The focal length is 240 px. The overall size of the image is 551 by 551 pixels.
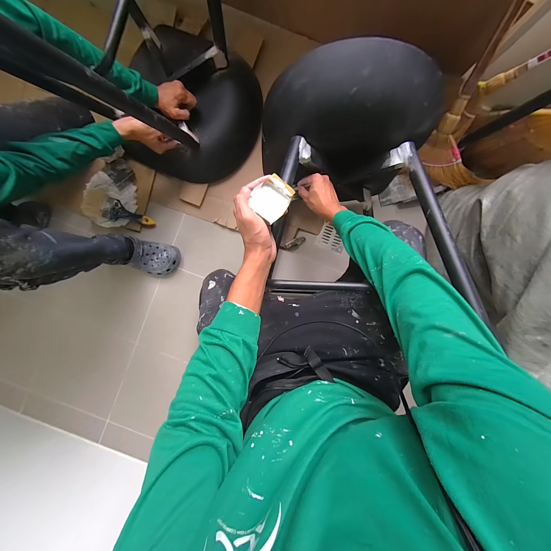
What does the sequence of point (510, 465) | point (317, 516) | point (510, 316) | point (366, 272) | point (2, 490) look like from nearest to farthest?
point (510, 465) < point (317, 516) < point (366, 272) < point (510, 316) < point (2, 490)

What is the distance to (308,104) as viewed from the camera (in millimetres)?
492

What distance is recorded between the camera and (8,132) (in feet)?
2.068

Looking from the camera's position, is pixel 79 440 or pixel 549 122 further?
pixel 79 440

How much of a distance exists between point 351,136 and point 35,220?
1031 millimetres

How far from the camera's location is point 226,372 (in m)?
0.318

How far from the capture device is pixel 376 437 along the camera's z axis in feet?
0.903

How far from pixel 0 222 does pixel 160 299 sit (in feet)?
1.522

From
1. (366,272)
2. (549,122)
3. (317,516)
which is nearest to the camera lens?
(317,516)

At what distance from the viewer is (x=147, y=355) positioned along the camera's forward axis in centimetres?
85.6

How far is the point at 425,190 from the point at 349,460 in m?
0.502

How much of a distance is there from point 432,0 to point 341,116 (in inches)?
16.93

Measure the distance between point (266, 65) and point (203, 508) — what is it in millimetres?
1078

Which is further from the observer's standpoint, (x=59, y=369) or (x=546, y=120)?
(x=59, y=369)

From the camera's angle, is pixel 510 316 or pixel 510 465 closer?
pixel 510 465

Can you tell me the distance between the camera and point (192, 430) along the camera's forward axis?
27.6 centimetres

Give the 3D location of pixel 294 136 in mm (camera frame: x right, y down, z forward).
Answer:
(42, -307, 528)

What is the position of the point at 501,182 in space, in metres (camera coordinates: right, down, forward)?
(0.539, -0.222, 0.570)

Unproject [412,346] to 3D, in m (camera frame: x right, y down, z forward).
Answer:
(0.173, 0.089, 0.302)

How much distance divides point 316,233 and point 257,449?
2.208 feet

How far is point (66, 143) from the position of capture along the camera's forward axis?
1.762 feet

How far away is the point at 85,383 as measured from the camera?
0.891m

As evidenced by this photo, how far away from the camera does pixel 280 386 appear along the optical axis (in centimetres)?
43.3
